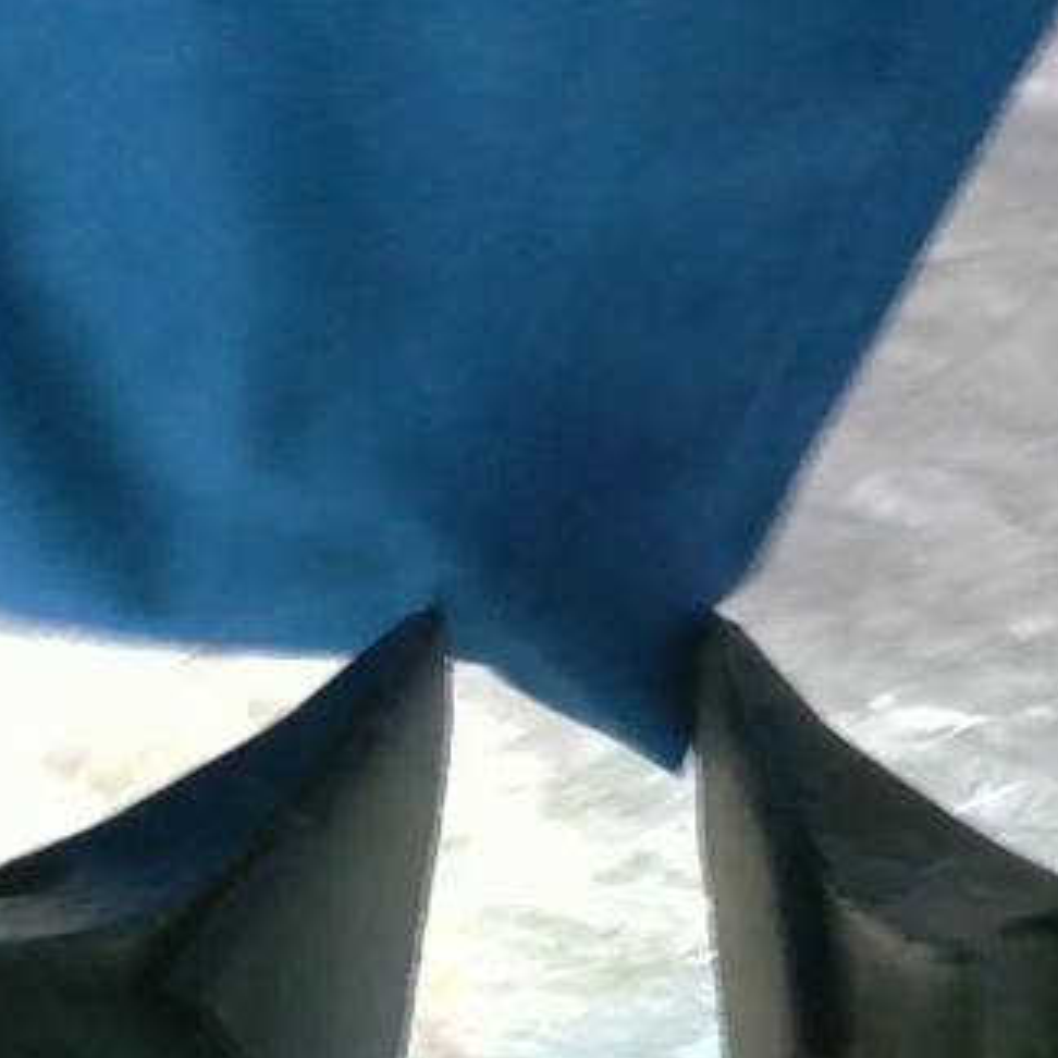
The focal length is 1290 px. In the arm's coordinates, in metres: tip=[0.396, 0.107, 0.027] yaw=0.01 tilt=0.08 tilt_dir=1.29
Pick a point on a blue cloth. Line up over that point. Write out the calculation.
Blue cloth: pixel (249, 177)
Where the gripper would land: (567, 612)
Offset right in the image ~ -0.026 m
Offset up in the image ~ 0.058 m
Image right, in the arm's axes = (cos(yaw), sin(yaw)) = (cos(0.01), sin(0.01)) = (1.000, 0.010)
Image up, in the arm's axes = (-sin(yaw), cos(yaw)) = (-0.010, 1.000)
Move = offset right * image right + offset up * image up = -0.026 * (1.000, 0.010) + 0.058 * (-0.010, 1.000) = (-0.027, 0.058) m
New position = tip + move = (0.396, 0.107) + (-0.027, 0.058) = (0.369, 0.165) m
Length of the move = sqrt((-0.027)**2 + 0.058**2) = 0.064 m
Lined up before moving (within 0.02 m)? 0.064 >= 0.02, so no
